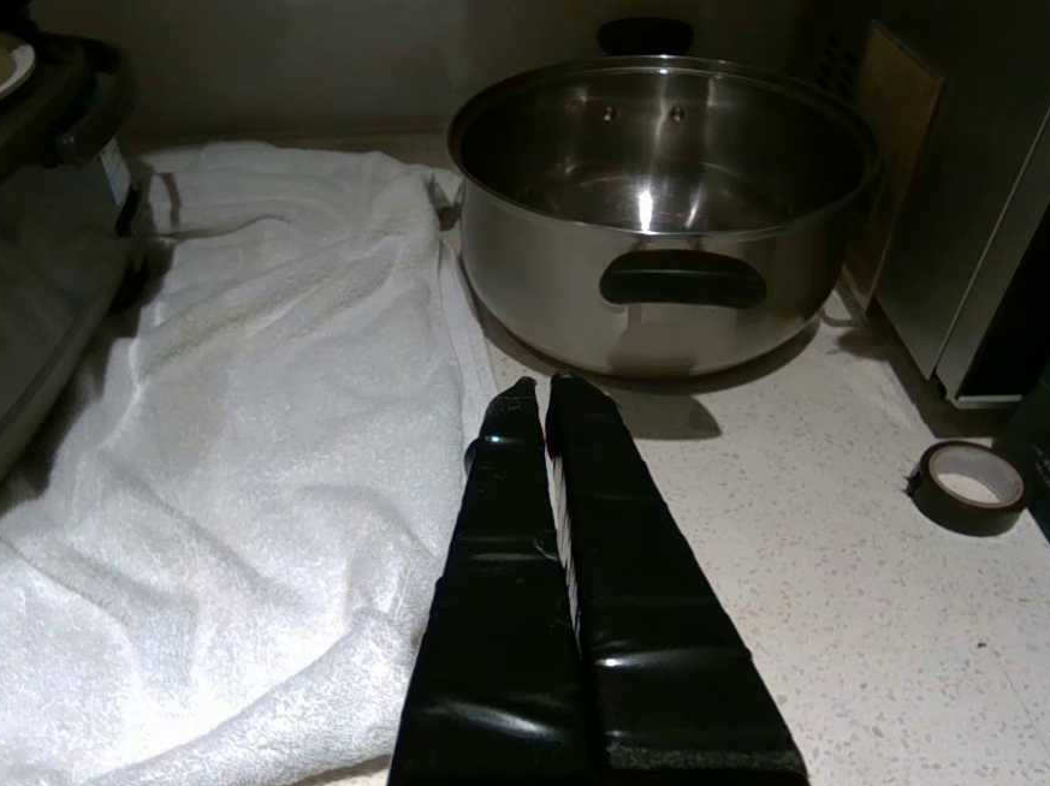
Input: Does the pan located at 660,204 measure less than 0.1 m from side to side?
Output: Nope
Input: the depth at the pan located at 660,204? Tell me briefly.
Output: The pan located at 660,204 lies at roughly 562 mm from the camera.
